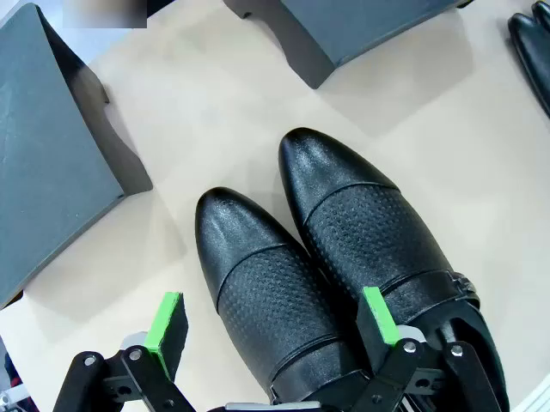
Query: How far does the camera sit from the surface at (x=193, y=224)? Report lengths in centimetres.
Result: Depth: 26.1 centimetres.
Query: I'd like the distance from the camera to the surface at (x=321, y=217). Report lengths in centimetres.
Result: Roughly 20.3 centimetres from the viewpoint.
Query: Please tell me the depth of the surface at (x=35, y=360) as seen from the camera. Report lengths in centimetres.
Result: Around 25.9 centimetres.
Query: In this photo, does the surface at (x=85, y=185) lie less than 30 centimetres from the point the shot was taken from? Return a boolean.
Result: True
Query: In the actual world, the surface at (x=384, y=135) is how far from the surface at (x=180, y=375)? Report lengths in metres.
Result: It comes to 0.281 metres.
